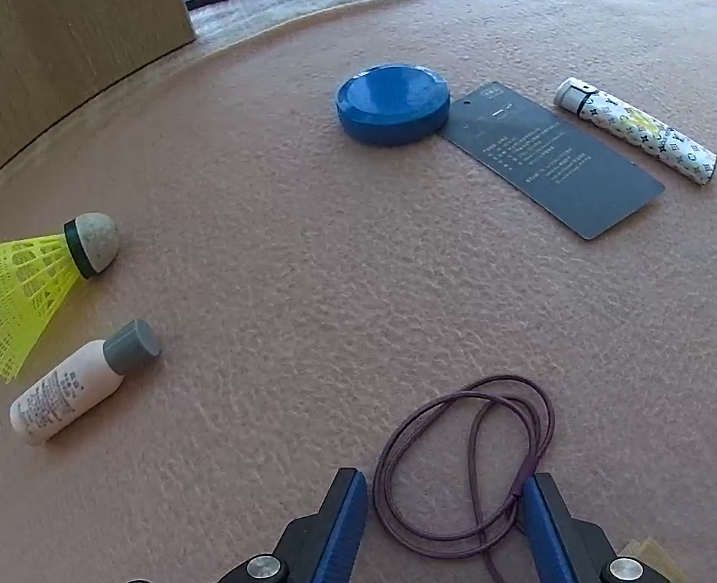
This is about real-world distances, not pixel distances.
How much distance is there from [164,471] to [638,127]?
236 millimetres

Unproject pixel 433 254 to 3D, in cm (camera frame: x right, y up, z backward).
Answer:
(2.6, 1.3, -15.7)

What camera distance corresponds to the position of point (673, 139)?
0.161 meters

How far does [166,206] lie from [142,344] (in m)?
0.076

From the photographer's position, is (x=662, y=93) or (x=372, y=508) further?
(x=662, y=93)

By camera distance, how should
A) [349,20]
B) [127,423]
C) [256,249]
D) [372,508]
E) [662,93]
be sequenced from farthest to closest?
1. [349,20]
2. [662,93]
3. [256,249]
4. [127,423]
5. [372,508]

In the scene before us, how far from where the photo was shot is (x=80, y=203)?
0.210 metres

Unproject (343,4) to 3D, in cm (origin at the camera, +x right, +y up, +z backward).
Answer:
(-2.0, 19.2, -25.8)

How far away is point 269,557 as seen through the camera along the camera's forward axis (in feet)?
0.255

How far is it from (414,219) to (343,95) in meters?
0.073

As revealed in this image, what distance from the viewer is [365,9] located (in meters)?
0.258

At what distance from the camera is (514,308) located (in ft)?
0.468

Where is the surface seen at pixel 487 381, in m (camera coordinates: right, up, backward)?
(0.039, -0.027, -0.132)

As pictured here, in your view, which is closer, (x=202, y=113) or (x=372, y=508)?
(x=372, y=508)

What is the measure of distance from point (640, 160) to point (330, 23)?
201 millimetres

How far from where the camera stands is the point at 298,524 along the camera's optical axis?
92mm

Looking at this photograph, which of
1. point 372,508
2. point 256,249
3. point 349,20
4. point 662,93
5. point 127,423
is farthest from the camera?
point 349,20

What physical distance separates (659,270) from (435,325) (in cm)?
8.9

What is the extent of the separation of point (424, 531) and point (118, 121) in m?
0.279

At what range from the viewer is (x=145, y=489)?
133mm

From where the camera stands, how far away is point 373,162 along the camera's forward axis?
0.183m

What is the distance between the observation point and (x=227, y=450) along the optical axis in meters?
0.135

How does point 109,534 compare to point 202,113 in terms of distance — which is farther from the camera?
point 202,113
